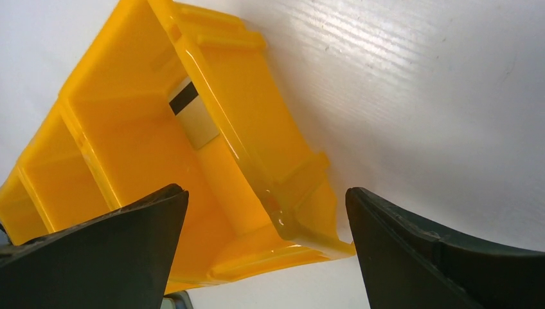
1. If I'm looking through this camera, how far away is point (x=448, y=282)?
2.5 in
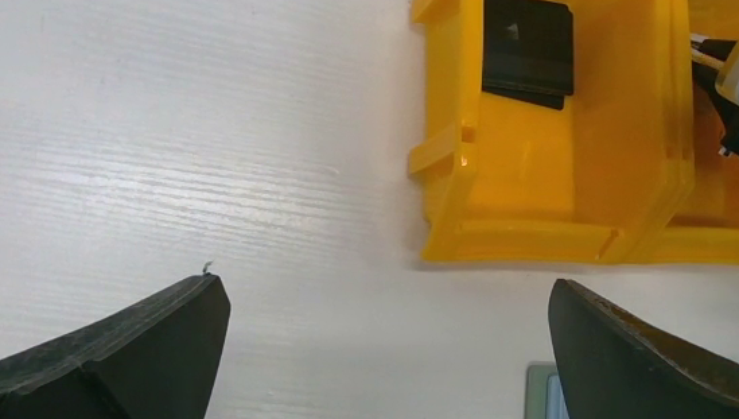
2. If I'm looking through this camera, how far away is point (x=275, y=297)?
12.0 in
